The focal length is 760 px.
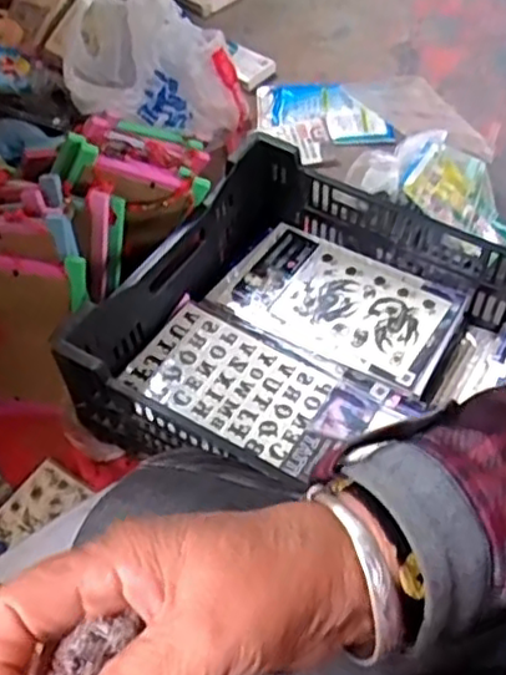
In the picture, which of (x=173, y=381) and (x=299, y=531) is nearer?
(x=299, y=531)

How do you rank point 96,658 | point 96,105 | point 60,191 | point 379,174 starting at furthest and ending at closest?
1. point 96,105
2. point 379,174
3. point 60,191
4. point 96,658

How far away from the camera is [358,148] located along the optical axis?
123.5 cm

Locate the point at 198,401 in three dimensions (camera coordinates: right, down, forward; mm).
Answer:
(-63, 75, 896)

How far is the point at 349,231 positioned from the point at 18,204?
16.48 inches

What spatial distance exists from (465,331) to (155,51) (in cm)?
61.6

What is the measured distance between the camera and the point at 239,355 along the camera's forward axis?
0.93 meters

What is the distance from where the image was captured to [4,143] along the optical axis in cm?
105.7

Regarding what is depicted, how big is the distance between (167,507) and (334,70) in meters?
1.23

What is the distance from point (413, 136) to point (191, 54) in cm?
39.0

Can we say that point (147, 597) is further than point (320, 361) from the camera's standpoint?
No

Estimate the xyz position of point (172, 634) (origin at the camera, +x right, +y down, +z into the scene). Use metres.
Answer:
(-0.024, 0.089, 0.232)

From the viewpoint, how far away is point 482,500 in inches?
10.62

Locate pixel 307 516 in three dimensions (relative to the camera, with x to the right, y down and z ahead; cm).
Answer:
(1.9, 6.1, 26.0)

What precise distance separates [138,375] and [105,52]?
0.53 metres

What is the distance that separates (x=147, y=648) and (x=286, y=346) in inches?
28.46

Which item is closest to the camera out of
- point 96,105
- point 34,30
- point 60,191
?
point 60,191

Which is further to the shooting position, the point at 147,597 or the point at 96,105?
the point at 96,105

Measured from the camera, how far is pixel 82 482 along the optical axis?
89.9cm

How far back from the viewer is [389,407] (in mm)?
896

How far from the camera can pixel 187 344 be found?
0.94m

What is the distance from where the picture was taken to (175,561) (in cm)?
24.3

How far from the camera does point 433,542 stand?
0.26 metres
